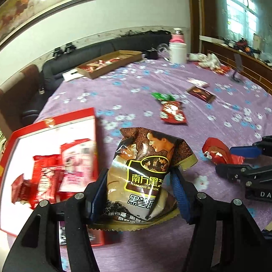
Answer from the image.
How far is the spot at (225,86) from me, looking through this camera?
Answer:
Roughly 35.1 cm.
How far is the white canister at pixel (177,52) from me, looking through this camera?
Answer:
Roughly 47.9 cm.
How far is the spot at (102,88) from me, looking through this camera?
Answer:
Roughly 40.1 cm.
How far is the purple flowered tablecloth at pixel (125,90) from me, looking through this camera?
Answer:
Roughly 37.0 cm.
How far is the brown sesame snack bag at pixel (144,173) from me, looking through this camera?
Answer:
Roughly 8.7 cm.
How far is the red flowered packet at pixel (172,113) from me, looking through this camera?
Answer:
Roughly 25.5 cm.
